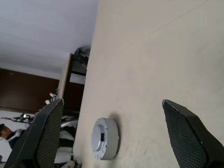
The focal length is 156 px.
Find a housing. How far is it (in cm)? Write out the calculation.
Location: (105, 139)
Edges: (103, 159), (106, 118)
Span in the image = sqrt((106 - 103)^2 + (159 - 118)^2) = 41 px
Real span: about 8.7 cm
Depth = focal length * real span / span in the image = 156 * 8.7 / 41 = 33.1 cm
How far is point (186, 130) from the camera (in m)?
0.07
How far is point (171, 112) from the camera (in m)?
0.09
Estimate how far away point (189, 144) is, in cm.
7.2
